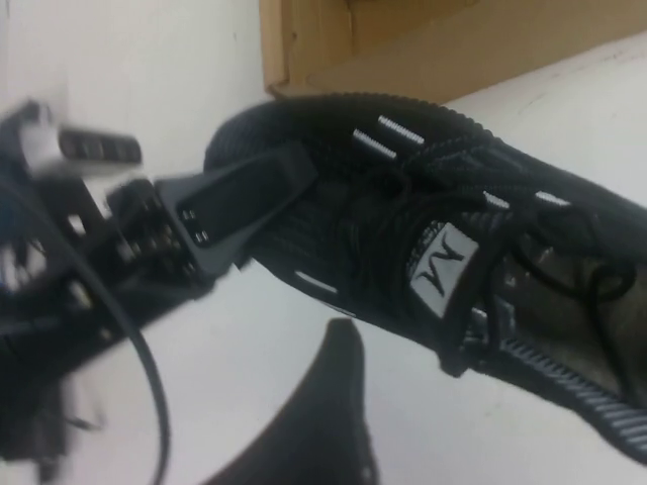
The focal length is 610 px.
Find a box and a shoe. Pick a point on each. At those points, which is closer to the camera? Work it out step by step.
Box: at (437, 51), depth ≈ 42.0 cm
Shoe: at (432, 231), depth ≈ 21.5 cm
Comparison: 21.5 < 42.0
Answer: shoe
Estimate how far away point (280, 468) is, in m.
0.07
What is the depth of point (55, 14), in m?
0.95
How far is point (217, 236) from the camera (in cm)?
29.4
